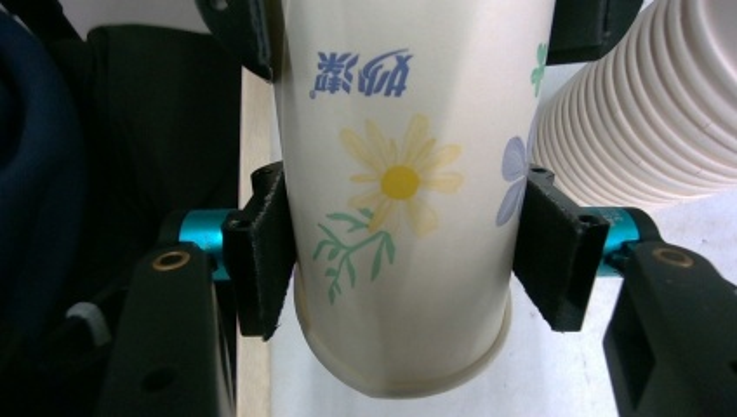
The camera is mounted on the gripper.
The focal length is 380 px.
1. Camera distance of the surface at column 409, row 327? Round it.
0.09 m
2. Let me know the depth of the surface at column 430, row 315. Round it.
0.09 m
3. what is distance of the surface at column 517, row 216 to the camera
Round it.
0.09 m
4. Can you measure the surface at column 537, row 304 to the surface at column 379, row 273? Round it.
0.04 m
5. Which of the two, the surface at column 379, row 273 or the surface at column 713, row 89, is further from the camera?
the surface at column 713, row 89
